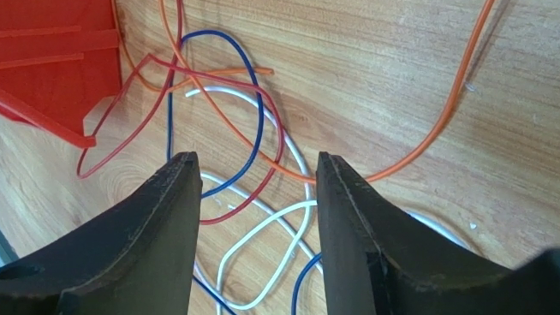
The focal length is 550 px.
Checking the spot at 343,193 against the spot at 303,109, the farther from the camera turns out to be the spot at 303,109.
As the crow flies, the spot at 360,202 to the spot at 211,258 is 18.1 centimeters.
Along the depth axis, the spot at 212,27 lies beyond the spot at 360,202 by 12.9 centimeters.
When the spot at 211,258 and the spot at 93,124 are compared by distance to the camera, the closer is the spot at 211,258.
